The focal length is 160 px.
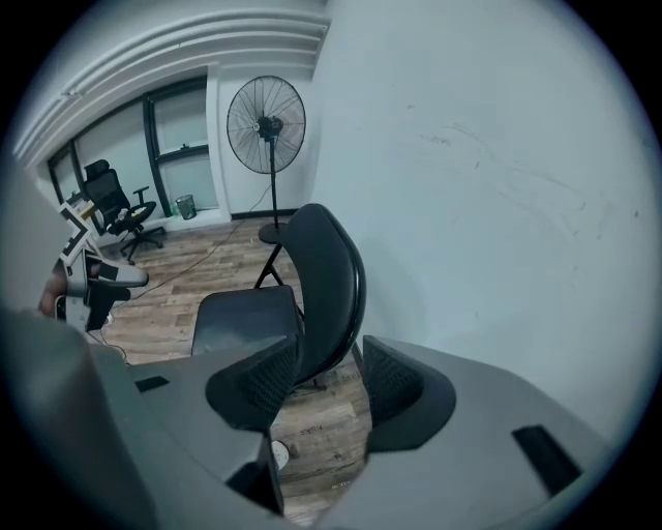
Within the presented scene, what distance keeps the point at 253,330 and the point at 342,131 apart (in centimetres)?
91.3

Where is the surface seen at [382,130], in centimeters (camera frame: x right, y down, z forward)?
(16.1, -41.0, 39.0)

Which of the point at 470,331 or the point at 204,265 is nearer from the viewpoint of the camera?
the point at 470,331

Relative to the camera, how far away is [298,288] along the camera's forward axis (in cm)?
112.2

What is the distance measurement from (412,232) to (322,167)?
0.837 m

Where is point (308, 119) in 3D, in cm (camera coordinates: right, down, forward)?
(-18.7, -122.6, 106.1)

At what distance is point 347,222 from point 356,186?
18.1 centimetres

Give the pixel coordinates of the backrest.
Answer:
[325,278]

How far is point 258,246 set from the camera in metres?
1.419

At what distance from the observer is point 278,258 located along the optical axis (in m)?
1.333

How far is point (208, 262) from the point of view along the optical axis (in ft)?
3.965

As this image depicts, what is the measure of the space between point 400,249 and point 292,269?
0.977 metres

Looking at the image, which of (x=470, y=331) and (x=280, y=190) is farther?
(x=280, y=190)

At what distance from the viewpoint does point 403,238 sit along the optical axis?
41.2cm

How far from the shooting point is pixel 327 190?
3.047ft

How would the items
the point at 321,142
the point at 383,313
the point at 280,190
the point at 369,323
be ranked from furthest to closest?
the point at 280,190 > the point at 321,142 > the point at 369,323 > the point at 383,313

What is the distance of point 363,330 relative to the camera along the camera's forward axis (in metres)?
0.740

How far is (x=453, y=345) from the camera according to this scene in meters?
0.287
